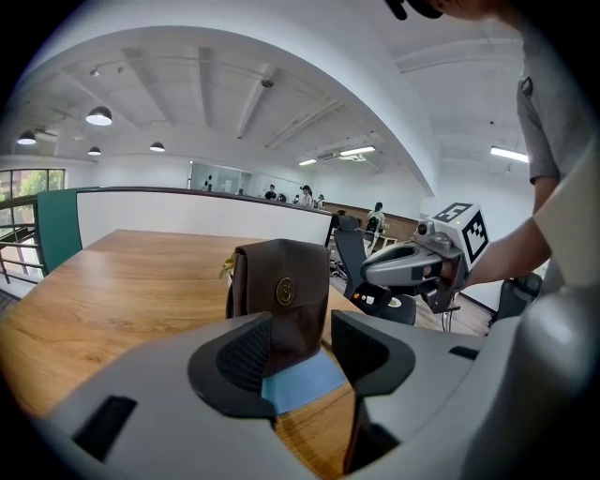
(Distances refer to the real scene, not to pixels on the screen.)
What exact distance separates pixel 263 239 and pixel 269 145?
5.216 m

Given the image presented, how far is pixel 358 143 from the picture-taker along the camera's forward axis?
335.6 cm

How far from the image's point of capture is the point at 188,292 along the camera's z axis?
11.82 inches

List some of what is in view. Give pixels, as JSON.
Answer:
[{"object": "dark brown backpack", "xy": [281, 286]}]

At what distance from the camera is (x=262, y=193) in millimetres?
5251

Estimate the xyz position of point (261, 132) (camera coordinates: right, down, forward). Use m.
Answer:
(-1.323, -3.646, 4.065)

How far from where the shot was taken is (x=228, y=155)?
14.358 feet

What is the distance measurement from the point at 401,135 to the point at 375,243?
2745mm

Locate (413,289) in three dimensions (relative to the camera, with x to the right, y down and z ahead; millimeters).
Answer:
(182, 80, 183)

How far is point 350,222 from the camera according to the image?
117.7 centimetres

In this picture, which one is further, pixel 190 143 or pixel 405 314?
pixel 190 143

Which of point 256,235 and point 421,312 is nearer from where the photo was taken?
point 256,235

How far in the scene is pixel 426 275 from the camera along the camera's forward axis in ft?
0.492

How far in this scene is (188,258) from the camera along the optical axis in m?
0.451

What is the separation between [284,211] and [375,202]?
4.127 metres

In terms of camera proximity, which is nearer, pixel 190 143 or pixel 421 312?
pixel 421 312

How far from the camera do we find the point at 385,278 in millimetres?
170

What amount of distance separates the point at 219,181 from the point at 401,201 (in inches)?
243.77
